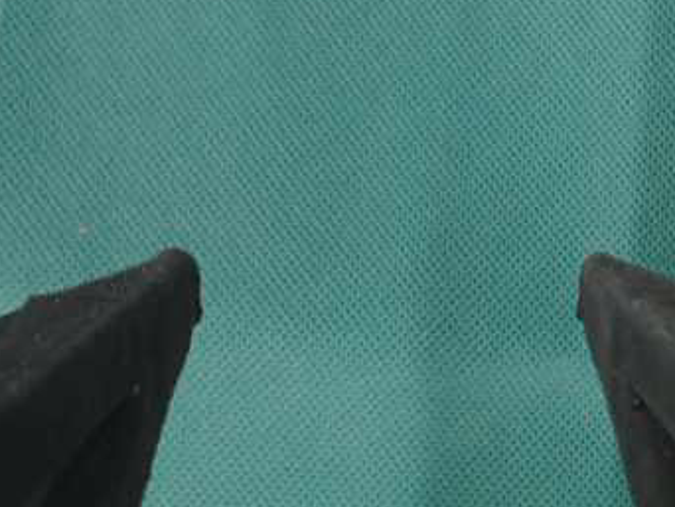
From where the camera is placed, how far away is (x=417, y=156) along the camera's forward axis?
9.25 inches

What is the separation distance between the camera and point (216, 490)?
0.226 metres

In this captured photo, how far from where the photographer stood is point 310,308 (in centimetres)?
23.0

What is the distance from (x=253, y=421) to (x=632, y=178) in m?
0.083

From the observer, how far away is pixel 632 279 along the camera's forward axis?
0.446 ft

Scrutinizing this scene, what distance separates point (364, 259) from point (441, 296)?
16 millimetres

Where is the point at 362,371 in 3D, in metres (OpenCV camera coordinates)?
(0.004, 0.021, 0.230)

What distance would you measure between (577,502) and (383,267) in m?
0.055

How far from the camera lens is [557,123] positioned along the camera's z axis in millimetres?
238

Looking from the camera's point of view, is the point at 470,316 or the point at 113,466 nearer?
the point at 113,466

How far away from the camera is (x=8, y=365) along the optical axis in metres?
0.109

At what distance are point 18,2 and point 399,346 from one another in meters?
0.092

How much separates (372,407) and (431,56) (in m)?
0.066

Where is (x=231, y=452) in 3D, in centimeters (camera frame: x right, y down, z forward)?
(-1.8, 3.5, 22.6)

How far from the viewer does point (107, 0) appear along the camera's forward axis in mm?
234

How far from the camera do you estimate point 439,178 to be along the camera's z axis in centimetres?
23.5

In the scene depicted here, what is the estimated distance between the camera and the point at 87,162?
0.757 ft

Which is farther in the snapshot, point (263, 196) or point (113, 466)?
point (263, 196)

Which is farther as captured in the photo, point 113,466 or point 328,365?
point 328,365

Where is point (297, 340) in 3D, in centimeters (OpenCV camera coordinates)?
(-0.7, 1.5, 22.9)

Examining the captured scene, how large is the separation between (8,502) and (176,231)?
13.3cm
